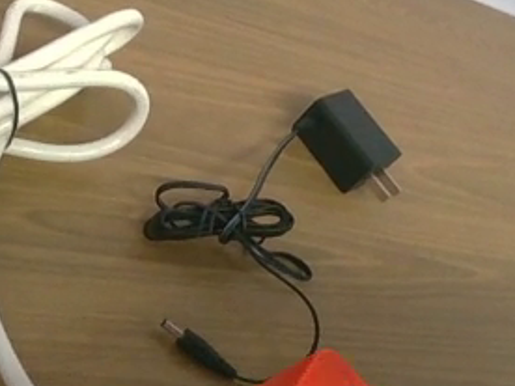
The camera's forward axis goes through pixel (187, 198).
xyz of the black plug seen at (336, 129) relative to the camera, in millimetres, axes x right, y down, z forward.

[79, -36, 388]

